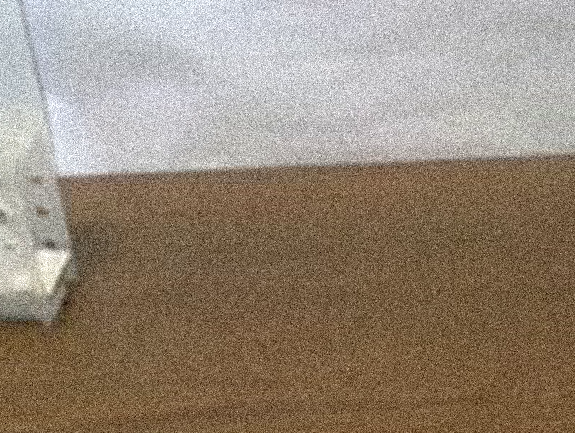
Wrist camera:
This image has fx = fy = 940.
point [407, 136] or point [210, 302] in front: point [210, 302]
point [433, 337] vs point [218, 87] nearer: point [433, 337]
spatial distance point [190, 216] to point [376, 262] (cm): 13.1
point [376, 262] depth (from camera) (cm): 51.0
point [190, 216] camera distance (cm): 58.1
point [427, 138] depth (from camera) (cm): 63.3
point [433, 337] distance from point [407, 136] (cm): 22.2
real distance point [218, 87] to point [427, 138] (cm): 14.1
